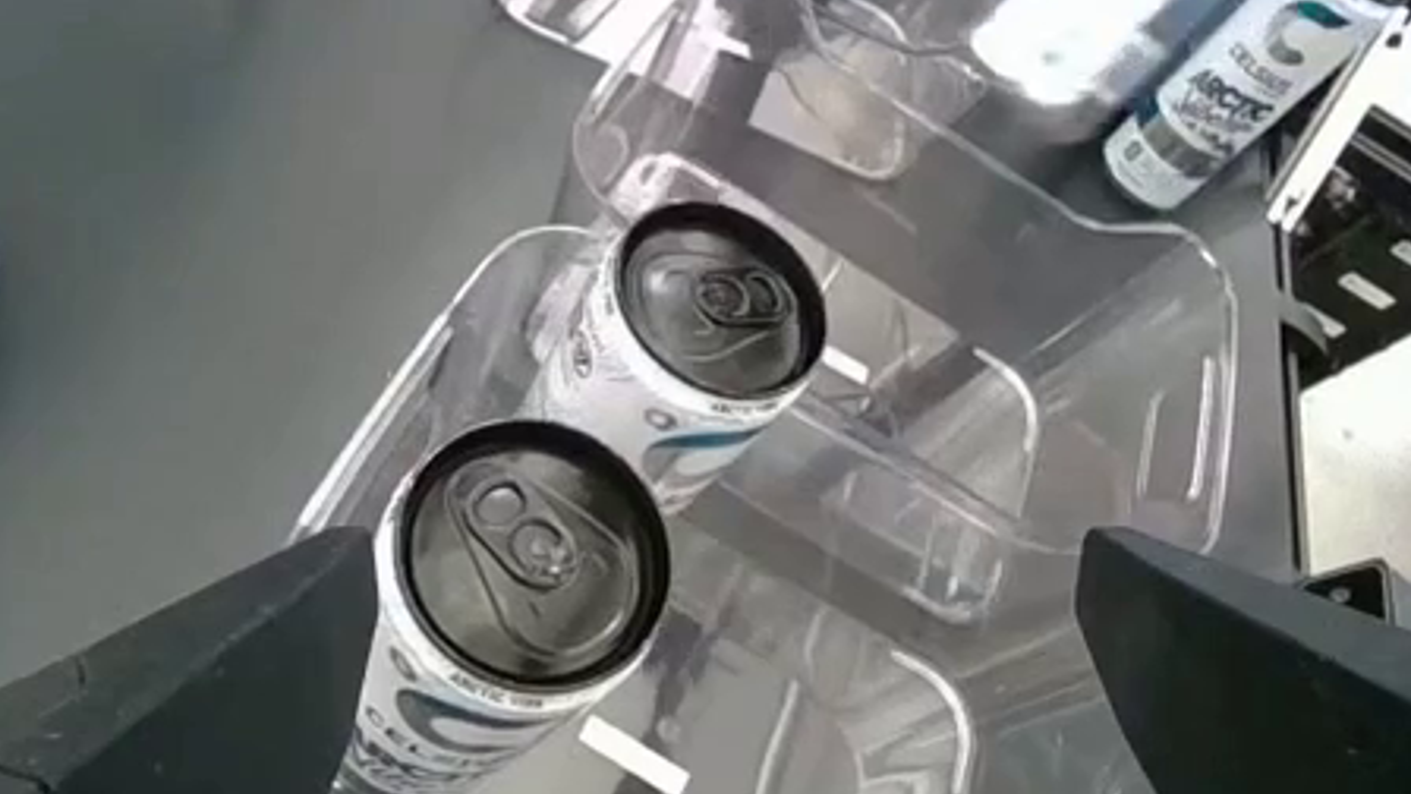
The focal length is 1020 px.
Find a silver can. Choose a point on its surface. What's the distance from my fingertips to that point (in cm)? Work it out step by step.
Where the fingertips would meet: pixel (745, 576), depth ≈ 11.0 cm
Silver can: pixel (1324, 4), depth ≈ 49.1 cm
Forward = object depth - fingertip depth = 49.1 - 11.0 = 38.1 cm
Right of the fingertips ≈ 31.8 cm
Down from the fingertips ≈ -21.0 cm
Total distance = √(forward² + right² + down²) = √(38.1² + 31.8² + (-21.0)²) = 53.9 cm
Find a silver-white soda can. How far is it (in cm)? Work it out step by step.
Pixel: (681, 367)
Opposite edges: (592, 280), (780, 412)
Span in the image = √((780 - 592)² + (412 - 280)²) = 230 px
Physical span ≈ 5.2 cm
Distance from the camera = focal length × physical span / span in the image = 1020 × 5.2 / 230 = 23.1 cm
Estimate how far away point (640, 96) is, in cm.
49.9
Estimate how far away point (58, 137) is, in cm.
37.8
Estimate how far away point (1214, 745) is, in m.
0.086
